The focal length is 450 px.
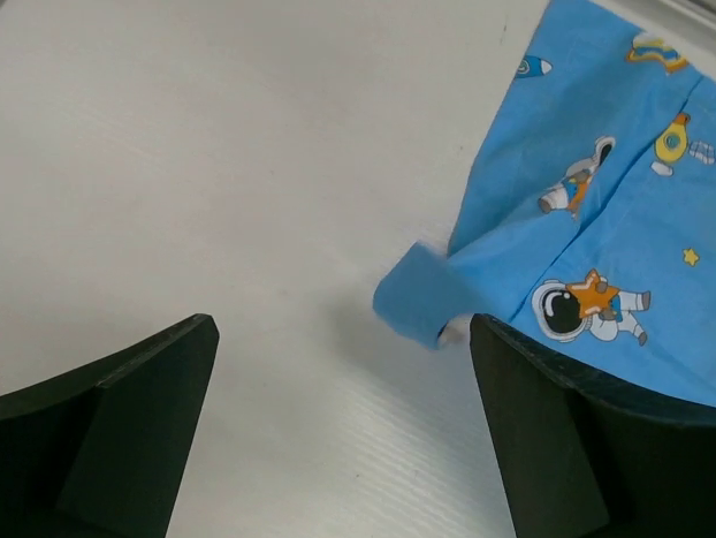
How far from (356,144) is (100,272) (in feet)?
0.579

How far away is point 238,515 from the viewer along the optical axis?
253mm

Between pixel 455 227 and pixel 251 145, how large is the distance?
141 millimetres

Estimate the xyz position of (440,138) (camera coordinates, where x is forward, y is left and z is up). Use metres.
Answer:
(0.300, -0.055, 0.087)

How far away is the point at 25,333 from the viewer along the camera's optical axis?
25.9cm

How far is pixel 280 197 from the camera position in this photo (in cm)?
28.5

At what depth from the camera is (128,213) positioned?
0.275 metres

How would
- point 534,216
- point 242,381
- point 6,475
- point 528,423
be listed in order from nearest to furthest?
point 6,475 → point 528,423 → point 242,381 → point 534,216

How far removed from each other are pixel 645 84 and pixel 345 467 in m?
0.333

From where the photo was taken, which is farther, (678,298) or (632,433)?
(678,298)

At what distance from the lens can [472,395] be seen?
10.80 inches

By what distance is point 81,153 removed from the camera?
0.279 m

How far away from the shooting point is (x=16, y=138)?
27.7 cm

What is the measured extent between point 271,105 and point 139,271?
134 mm

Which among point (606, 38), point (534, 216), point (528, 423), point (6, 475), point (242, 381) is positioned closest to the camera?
point (6, 475)

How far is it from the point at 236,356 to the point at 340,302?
0.070 metres

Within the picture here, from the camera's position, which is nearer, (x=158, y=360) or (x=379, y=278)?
(x=158, y=360)

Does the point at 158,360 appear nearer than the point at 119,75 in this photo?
Yes

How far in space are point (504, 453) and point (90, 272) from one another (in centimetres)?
25.4

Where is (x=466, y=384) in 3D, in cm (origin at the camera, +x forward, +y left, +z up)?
(27.5, -6.7, -7.1)

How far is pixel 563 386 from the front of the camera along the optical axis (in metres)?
0.084

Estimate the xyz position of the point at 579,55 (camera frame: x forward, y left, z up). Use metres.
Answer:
(0.320, -0.158, 0.152)

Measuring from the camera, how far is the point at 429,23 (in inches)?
12.39
